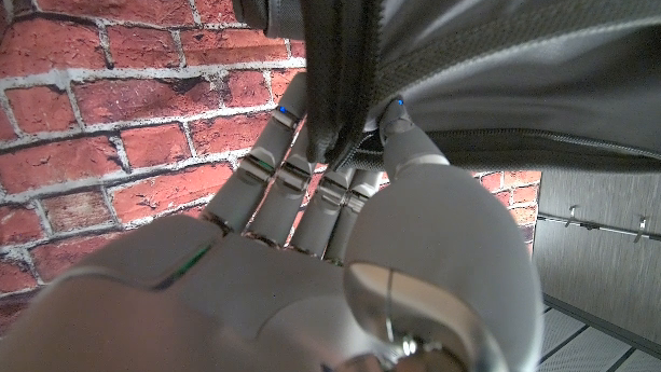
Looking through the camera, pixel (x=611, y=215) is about 1.44 m away.
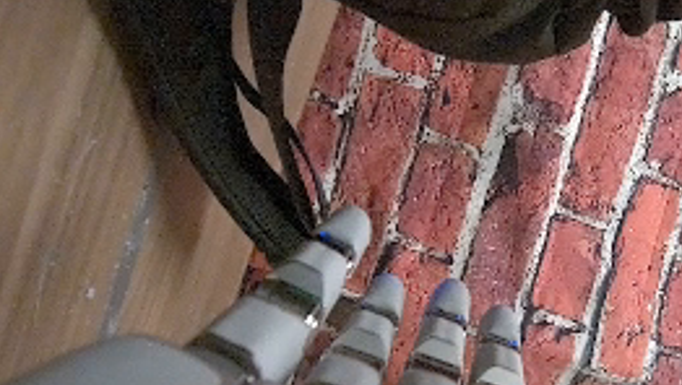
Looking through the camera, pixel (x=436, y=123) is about 0.54 m away.
